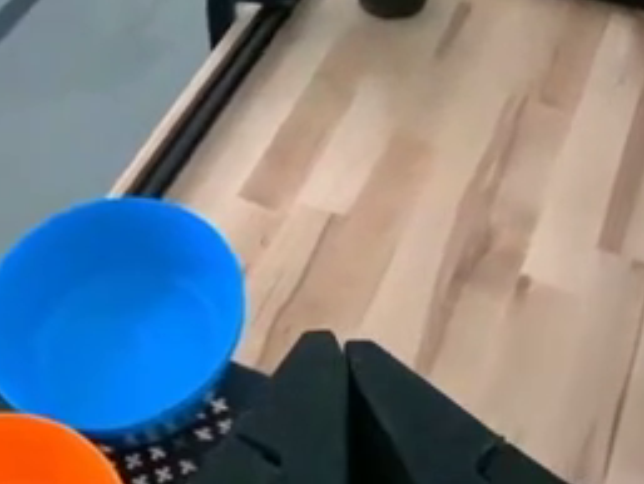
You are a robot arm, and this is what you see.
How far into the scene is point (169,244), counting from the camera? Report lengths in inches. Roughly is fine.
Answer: 16
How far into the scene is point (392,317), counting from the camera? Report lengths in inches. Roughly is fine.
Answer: 22
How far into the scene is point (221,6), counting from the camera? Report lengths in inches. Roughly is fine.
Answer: 29
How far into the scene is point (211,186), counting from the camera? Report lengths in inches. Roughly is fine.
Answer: 25
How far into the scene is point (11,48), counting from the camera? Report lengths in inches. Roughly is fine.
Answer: 79
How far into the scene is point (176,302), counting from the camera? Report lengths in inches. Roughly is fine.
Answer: 16
